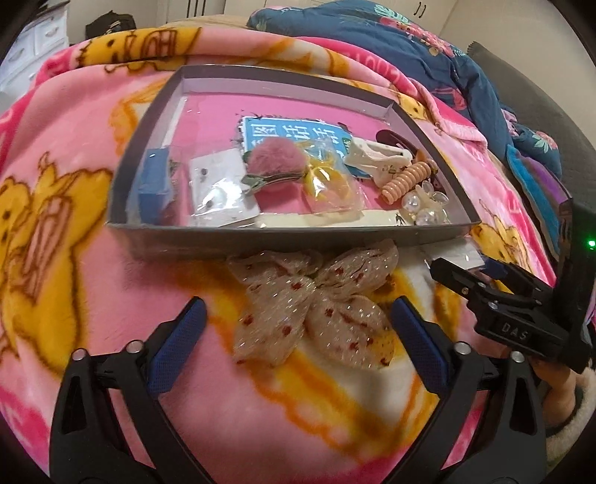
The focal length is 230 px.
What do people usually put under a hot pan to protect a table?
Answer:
A trivet or heatproof mat
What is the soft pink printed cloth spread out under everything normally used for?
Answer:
It's a blanket, used for keeping warm in bed.
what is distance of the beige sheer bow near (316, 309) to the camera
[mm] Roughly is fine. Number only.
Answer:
114
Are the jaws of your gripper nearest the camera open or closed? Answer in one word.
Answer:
Open
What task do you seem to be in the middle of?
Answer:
Sorting hair accessories with a box
